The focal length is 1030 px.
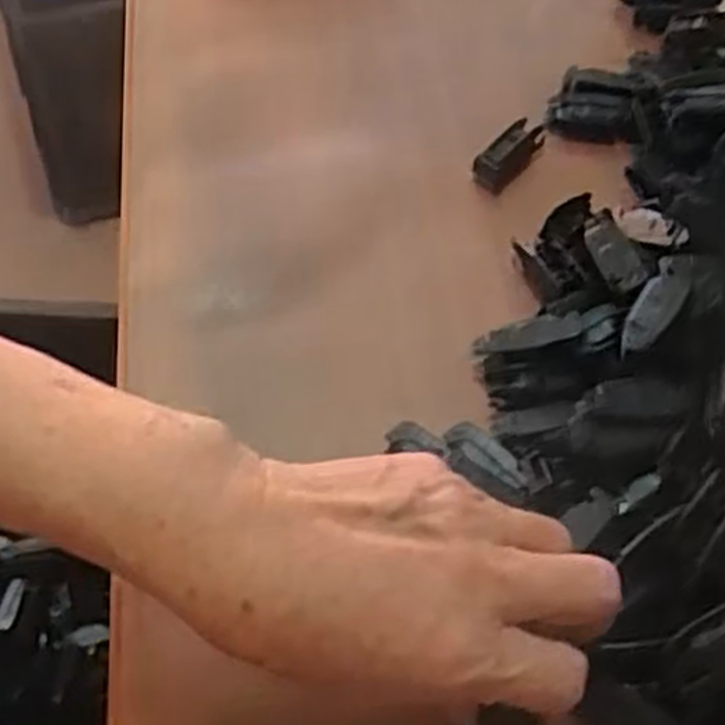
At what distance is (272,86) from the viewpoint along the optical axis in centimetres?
57.4

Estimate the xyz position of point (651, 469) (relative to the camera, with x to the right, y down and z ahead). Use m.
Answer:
(0.113, 0.042, 0.405)

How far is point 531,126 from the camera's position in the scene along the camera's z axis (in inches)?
21.48

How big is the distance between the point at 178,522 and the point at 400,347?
194 millimetres

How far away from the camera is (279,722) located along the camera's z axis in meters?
0.358

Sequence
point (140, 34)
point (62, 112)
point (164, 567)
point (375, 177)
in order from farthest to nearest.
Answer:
point (62, 112)
point (140, 34)
point (375, 177)
point (164, 567)

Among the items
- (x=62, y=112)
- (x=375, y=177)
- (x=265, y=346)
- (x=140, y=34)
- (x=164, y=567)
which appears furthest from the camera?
(x=62, y=112)

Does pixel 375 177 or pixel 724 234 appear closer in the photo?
pixel 724 234

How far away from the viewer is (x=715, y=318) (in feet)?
1.375

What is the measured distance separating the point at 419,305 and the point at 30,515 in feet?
0.741

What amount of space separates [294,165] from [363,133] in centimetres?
4.5

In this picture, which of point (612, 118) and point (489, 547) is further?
point (612, 118)

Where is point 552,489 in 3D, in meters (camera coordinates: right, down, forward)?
(0.071, 0.047, 0.386)

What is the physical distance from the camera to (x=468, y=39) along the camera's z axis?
24.57 inches

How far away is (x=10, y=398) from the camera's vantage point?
1.004 ft

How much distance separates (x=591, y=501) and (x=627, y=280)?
11.1 centimetres

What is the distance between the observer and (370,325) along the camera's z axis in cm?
47.3

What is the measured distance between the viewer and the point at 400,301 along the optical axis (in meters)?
0.482

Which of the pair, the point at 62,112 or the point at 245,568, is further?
the point at 62,112

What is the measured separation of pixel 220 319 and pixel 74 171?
0.854m

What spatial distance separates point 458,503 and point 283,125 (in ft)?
0.974

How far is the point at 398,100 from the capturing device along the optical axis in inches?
22.44

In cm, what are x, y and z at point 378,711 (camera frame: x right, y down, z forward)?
(0.6, 11.7, 35.8)
